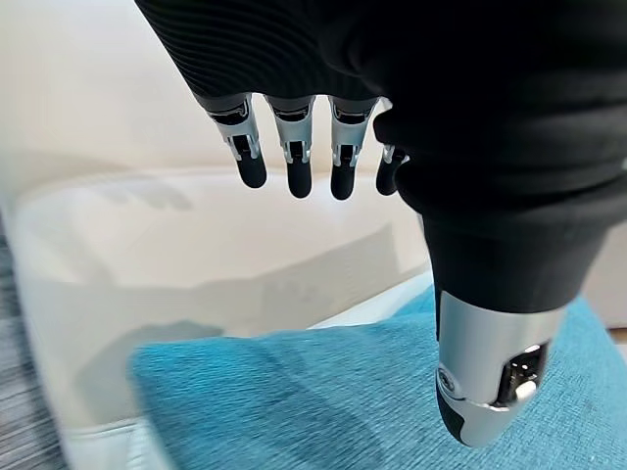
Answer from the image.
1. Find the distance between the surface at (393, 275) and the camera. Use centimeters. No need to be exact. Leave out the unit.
44
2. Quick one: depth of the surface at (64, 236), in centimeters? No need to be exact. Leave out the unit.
23
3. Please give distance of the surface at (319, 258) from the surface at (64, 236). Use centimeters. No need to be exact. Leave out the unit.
22
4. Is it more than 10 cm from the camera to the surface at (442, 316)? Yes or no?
No.
